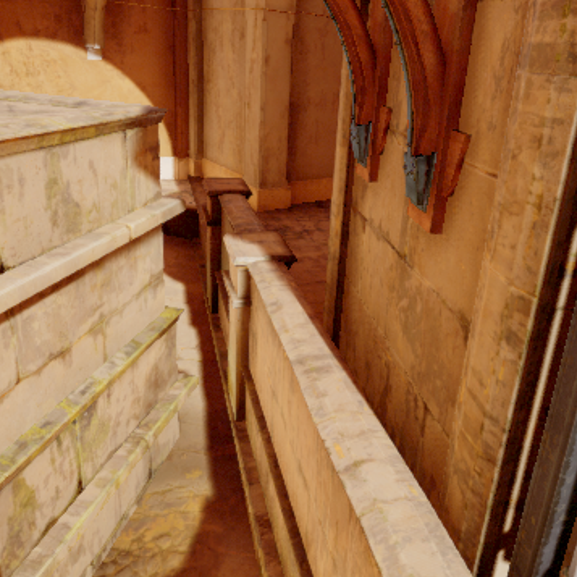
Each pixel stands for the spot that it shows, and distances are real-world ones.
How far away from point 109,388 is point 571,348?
13.8ft

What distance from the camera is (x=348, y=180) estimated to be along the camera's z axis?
12.9 feet

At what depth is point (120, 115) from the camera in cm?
432

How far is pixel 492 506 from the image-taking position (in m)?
2.03

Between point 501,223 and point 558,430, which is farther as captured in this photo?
point 501,223

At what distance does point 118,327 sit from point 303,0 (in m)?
7.22

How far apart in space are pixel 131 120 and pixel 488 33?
3350 millimetres

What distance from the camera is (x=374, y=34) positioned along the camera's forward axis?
3.14 metres

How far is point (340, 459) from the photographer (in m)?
2.61

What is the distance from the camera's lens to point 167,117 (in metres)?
11.9

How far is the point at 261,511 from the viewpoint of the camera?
460 centimetres

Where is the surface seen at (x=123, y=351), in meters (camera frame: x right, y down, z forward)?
(-1.49, 0.55, 5.10)

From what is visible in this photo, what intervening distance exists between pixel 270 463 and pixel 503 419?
261 centimetres

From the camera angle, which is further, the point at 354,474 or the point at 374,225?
the point at 374,225

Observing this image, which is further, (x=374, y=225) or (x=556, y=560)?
(x=374, y=225)

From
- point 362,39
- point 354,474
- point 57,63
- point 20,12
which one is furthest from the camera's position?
point 57,63

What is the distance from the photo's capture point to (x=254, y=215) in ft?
20.0

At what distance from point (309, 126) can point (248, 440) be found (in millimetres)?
6898

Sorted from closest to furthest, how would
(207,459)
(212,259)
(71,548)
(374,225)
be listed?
(374,225)
(71,548)
(207,459)
(212,259)

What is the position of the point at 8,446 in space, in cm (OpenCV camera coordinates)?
(-190, 106, 397)

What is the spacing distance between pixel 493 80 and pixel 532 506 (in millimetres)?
1603

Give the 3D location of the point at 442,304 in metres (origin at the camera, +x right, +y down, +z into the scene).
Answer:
(0.77, 0.07, 2.51)

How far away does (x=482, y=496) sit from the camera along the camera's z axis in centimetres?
205
